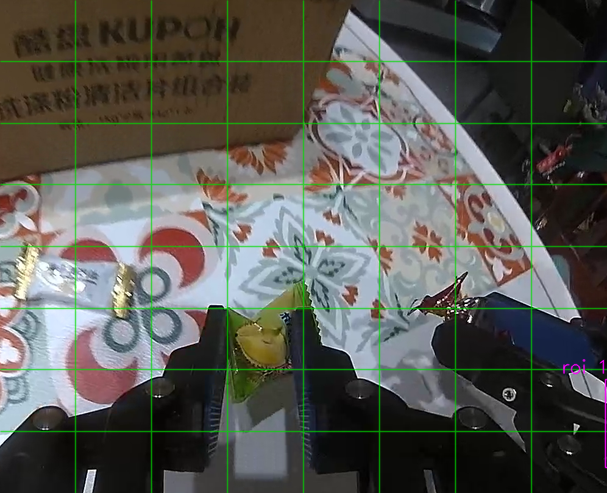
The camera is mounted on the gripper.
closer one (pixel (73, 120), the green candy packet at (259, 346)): The green candy packet at (259, 346).
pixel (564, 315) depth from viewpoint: 0.26 metres.
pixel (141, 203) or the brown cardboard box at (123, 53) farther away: Pixel (141, 203).
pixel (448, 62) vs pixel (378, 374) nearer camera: Pixel (378, 374).
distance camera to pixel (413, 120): 0.33 metres.
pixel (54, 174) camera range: 0.18 metres.
